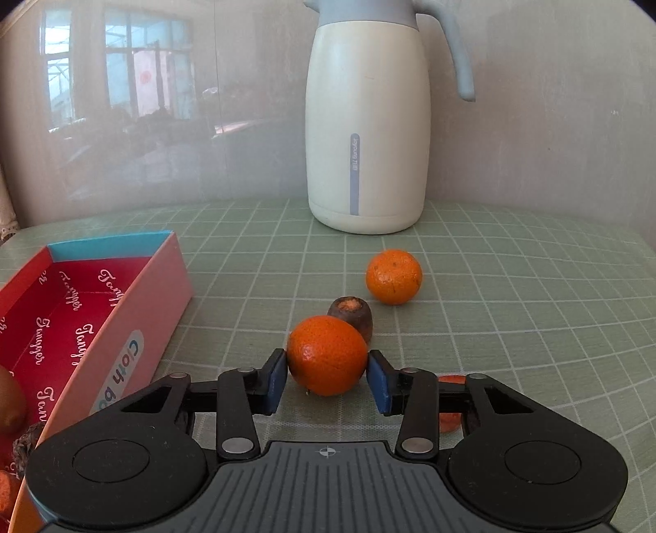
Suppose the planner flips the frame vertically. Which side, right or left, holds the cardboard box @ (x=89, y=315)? left
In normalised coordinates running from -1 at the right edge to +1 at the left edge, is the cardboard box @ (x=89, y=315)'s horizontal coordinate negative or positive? positive
